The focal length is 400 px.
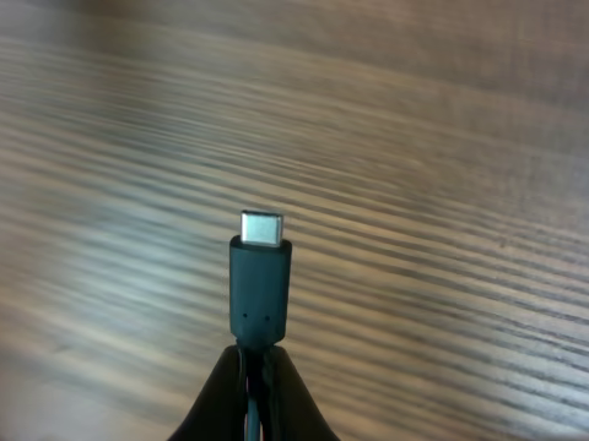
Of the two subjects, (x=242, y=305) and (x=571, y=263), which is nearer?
(x=242, y=305)

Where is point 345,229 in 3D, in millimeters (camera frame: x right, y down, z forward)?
(19, 4, 154)

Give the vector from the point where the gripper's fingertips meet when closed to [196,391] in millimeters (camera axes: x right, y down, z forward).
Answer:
(-39, 50, 99)

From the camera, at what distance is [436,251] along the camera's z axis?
15.2cm

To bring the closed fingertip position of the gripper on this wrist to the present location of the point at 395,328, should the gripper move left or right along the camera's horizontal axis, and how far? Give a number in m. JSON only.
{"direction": "right", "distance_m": 0.050}

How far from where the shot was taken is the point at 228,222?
0.16m

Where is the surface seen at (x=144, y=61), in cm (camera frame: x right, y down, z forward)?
(-5.7, -6.0, 14.5)

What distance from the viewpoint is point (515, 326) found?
0.514 ft

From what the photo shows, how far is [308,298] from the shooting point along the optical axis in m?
0.17

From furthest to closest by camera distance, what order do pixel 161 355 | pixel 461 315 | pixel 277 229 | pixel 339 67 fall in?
pixel 161 355 → pixel 461 315 → pixel 339 67 → pixel 277 229

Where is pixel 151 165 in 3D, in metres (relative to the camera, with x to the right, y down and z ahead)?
(-0.059, -0.022, 0.158)

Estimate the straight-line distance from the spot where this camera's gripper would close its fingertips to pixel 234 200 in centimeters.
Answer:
7.7

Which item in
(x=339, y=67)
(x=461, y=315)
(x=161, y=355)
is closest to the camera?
(x=339, y=67)

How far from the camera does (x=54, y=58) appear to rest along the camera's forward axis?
14.9cm

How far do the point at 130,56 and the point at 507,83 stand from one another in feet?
0.43

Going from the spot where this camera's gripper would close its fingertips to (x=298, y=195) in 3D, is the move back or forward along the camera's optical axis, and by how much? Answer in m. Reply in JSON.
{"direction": "forward", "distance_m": 0.058}

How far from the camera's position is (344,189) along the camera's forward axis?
149mm

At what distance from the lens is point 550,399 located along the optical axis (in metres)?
0.17

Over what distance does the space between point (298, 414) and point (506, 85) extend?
120 millimetres

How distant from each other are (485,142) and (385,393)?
0.11 meters

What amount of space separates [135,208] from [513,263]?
0.15m

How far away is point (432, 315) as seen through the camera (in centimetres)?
16.1

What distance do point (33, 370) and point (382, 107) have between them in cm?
22.7

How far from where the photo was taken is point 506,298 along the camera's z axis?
15.4 cm

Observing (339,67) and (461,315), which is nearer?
(339,67)

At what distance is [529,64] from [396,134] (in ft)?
0.14

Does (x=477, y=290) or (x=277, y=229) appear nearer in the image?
(x=277, y=229)
